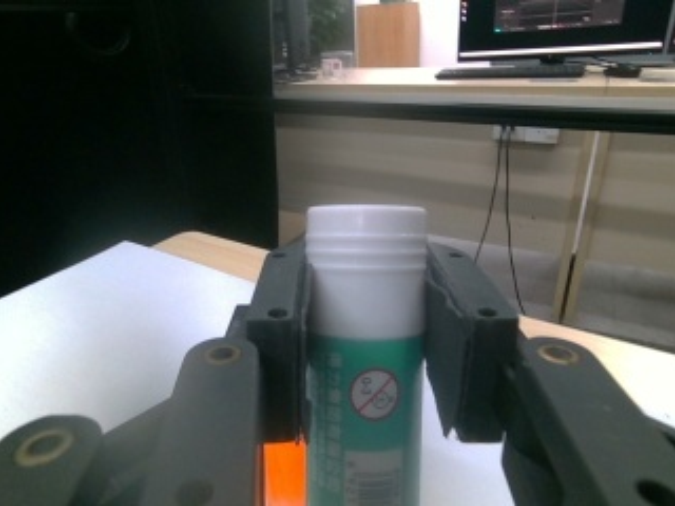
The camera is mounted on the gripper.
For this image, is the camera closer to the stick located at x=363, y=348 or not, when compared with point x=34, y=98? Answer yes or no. Yes
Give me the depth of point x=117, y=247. About 0.580m
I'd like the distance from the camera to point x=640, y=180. About 1.245m
